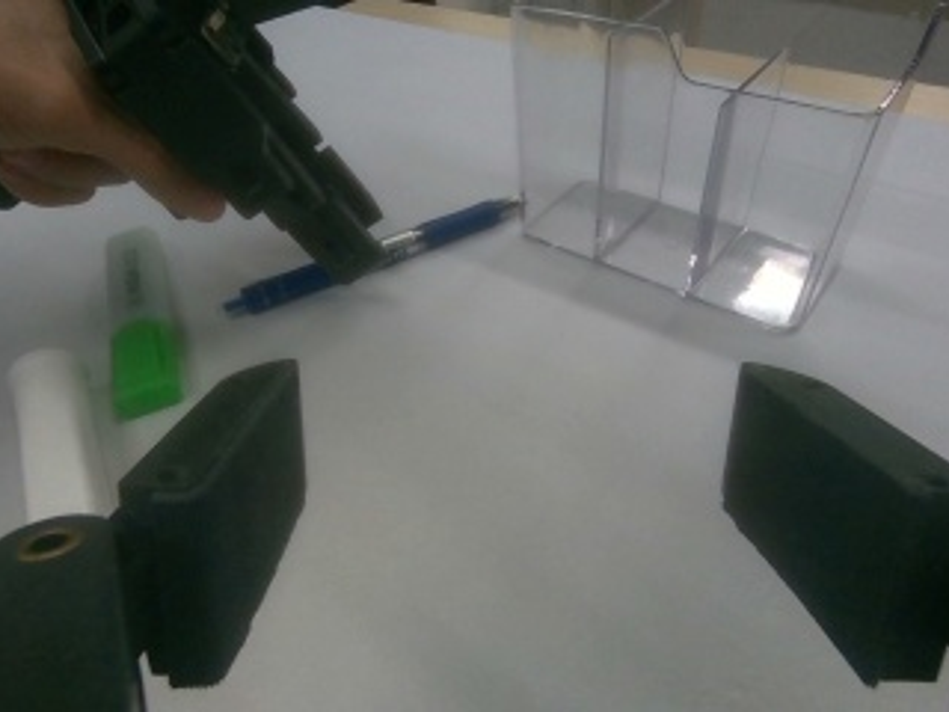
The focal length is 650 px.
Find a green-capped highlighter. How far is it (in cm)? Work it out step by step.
Location: (143, 321)
Opposite edges: (115, 323), (177, 322)
Apparent span = √((177 − 115)² + (323 − 322)²) = 62 px
Physical span ≈ 2.4 cm
Depth = focal length × physical span / apparent span = 650 × 2.4 / 62 = 25.2 cm
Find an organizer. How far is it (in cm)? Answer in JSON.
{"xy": [707, 105], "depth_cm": 20.6}
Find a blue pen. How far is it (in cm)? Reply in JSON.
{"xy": [475, 218], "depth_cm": 30.4}
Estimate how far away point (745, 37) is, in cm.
24.0
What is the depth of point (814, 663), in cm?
16.2
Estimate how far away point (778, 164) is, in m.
0.203
